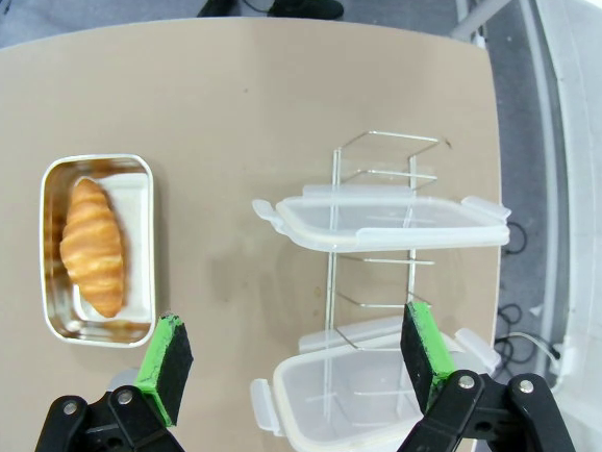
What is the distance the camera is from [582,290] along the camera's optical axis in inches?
49.95

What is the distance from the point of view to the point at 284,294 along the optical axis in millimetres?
393

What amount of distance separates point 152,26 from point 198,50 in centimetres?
7.5

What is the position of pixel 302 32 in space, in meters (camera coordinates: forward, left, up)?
(0.411, -0.001, 0.230)

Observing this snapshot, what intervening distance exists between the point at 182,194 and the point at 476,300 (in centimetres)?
35.6

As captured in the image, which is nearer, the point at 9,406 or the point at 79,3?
the point at 9,406

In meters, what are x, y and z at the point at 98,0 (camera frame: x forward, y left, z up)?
(1.321, 0.918, 1.021)

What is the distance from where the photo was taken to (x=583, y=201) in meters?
1.297

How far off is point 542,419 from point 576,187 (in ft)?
5.623

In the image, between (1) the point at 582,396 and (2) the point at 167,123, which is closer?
(2) the point at 167,123

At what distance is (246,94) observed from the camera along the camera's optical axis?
403 mm

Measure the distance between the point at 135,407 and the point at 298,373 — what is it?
32.4 centimetres

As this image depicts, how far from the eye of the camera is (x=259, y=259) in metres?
0.394

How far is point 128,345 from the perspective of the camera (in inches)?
13.76

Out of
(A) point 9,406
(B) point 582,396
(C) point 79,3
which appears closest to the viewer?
(A) point 9,406

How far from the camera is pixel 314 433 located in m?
0.381

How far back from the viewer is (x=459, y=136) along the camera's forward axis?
41.9 centimetres

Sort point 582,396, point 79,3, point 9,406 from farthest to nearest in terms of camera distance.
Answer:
point 79,3 > point 582,396 > point 9,406

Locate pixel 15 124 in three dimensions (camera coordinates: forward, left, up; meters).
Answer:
(0.386, 0.378, 0.136)

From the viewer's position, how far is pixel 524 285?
1409 millimetres

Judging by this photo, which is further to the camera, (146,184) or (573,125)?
(573,125)

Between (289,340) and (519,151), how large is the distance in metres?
1.506

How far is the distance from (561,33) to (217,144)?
1.818m
